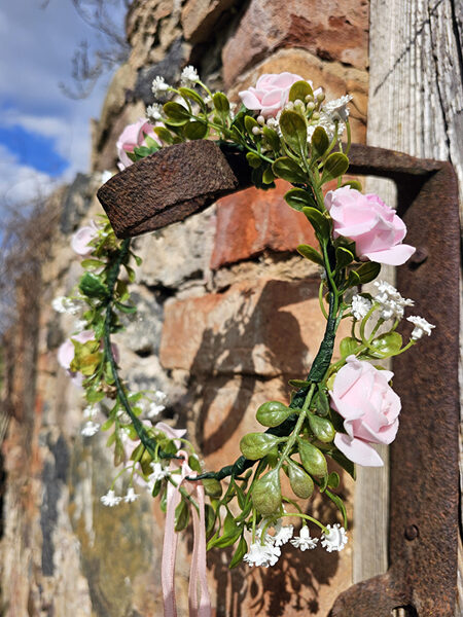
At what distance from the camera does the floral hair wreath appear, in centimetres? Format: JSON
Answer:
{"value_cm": 29.2}
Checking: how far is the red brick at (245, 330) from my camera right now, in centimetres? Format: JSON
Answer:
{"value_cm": 43.2}
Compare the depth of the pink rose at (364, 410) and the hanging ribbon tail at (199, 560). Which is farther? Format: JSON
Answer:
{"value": "hanging ribbon tail"}
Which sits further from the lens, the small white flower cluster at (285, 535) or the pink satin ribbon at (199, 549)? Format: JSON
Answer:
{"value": "pink satin ribbon"}
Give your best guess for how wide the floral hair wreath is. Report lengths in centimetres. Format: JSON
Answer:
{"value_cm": 22.3}
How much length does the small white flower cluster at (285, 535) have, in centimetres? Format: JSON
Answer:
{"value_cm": 4.1}
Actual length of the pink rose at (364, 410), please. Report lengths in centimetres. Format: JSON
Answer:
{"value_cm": 4.1}
